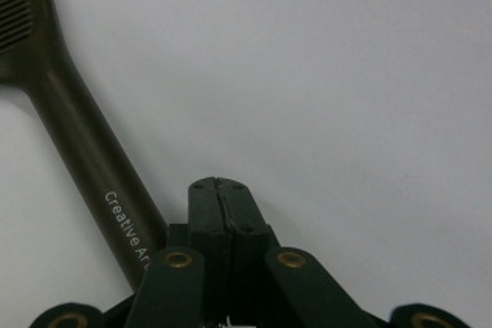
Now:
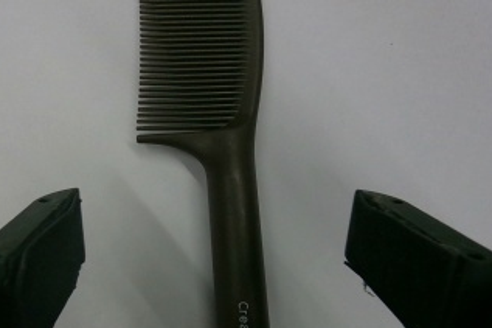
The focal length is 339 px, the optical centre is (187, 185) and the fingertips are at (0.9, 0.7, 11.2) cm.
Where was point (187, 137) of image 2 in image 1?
out of view
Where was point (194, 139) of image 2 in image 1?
out of view
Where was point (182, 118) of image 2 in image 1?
out of view
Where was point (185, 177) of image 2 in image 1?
[17, 117]
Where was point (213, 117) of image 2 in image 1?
[9, 32]
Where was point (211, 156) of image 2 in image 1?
[21, 71]
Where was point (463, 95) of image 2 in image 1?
out of view
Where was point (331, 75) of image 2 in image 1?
out of view
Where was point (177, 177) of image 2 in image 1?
[10, 122]
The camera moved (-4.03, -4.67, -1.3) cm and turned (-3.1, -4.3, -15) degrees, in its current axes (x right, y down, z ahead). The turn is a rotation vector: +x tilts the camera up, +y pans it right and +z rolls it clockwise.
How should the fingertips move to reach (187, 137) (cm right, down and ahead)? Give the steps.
Same point in image 1: out of view, so can't triangulate
Estimated depth ≈ 12.7 cm
Right of the camera = (x - centre x) · depth / focal length = (187 - 187) · 12.7 / 339 = 0.0 cm
Down from the camera = (y - centre y) · depth / focal length = (137 - 185) · 12.7 / 339 = -1.8 cm
Offset = (right, down, depth) - fingertips = (0.0, -1.8, 12.7) - (0.9, 0.7, 11.2) = (-0.9, -2.5, 1.5) cm
Would closing now pinch that exact spot? no
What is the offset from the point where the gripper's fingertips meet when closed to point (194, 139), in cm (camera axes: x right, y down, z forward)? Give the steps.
Same point in image 1: out of view, so can't triangulate
Estimated depth ≈ 12.7 cm
Right of the camera = (x - centre x) · depth / focal length = (194 - 187) · 12.7 / 339 = 0.3 cm
Down from the camera = (y - centre y) · depth / focal length = (139 - 185) · 12.7 / 339 = -1.7 cm
Offset = (right, down, depth) - fingertips = (0.3, -1.7, 12.7) - (0.9, 0.7, 11.2) = (-0.6, -2.4, 1.5) cm
Would closing now pinch that exact spot? no
